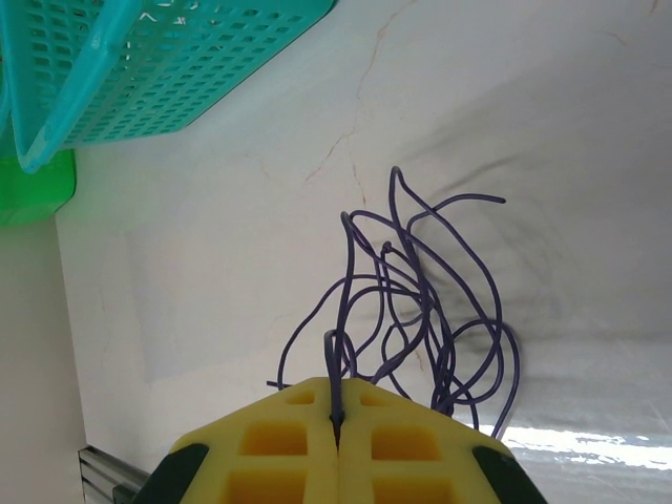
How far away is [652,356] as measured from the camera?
0.405 ft

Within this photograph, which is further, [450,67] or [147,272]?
[147,272]

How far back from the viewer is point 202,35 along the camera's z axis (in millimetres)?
181

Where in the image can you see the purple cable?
[420,305]

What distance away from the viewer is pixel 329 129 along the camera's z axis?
0.700 ft

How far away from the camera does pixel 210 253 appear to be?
31.3 cm

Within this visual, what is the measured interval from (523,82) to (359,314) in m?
0.123

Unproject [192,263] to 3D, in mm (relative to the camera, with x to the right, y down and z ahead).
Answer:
(-115, 9, 336)

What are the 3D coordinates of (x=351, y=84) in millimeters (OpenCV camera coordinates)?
(8, -82, 201)

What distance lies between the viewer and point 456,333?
0.168 meters

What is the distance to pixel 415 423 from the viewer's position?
71 mm

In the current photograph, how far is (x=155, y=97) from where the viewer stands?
234 millimetres

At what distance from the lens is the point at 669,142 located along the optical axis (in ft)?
0.384

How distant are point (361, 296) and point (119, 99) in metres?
0.165

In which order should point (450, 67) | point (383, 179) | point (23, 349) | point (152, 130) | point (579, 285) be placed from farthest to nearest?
1. point (23, 349)
2. point (152, 130)
3. point (383, 179)
4. point (450, 67)
5. point (579, 285)

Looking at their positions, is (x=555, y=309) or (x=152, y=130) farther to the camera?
(x=152, y=130)

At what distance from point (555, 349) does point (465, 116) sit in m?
0.092

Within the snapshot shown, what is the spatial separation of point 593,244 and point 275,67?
19.2 centimetres
